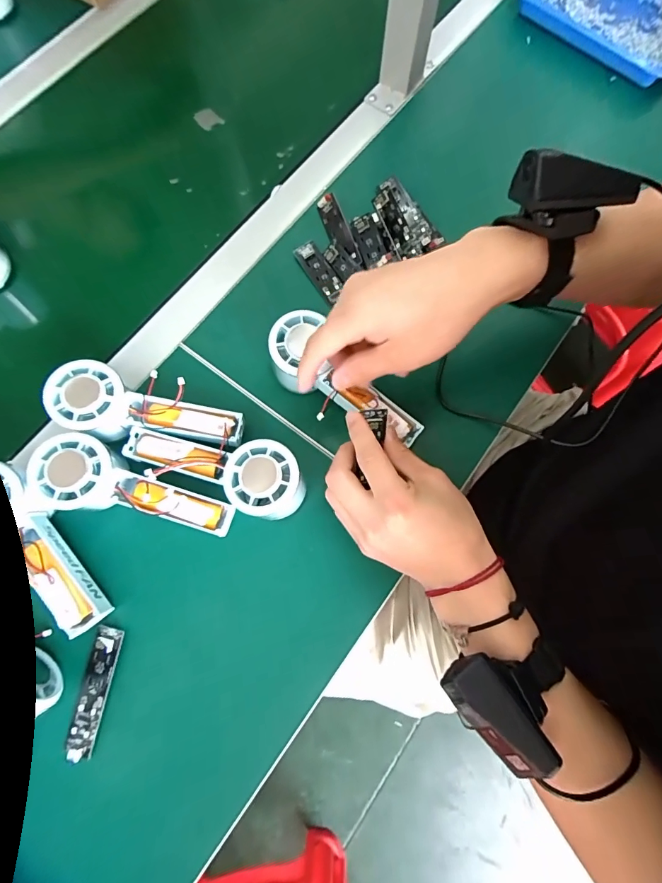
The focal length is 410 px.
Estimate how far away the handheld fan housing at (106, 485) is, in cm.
33.9
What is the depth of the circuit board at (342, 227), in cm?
42.3
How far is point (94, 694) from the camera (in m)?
0.319
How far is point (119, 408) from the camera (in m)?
0.326
